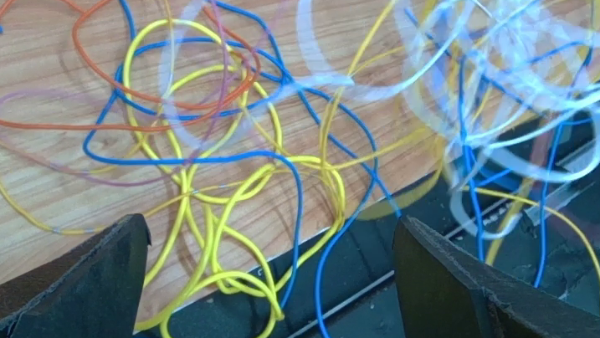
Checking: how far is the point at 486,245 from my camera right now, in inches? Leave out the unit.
12.6
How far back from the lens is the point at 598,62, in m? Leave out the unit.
0.430
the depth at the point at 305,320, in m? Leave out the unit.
0.257
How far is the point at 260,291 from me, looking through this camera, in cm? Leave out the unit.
24.9
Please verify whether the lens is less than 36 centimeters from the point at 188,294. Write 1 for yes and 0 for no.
1
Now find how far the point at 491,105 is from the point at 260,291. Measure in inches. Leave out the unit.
8.0
